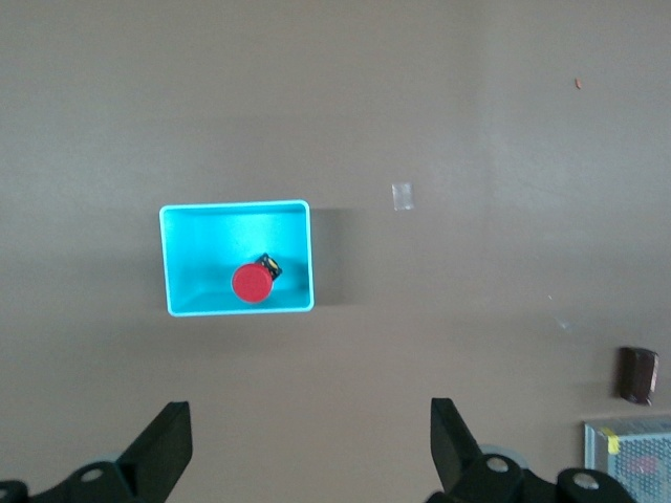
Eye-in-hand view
The camera sees point <481, 194> at a depth of forty-six centimetres.
The actual distance between point <593, 50> and point <50, 306> is close to sixty-eight centimetres.
The image puts point <593, 50> at a depth of forty-four centimetres.
The distance separating point <414, 219> and point <519, 163> is roughly thirteen centimetres.
Measured from the camera, point <519, 163> is forty-six centimetres away.
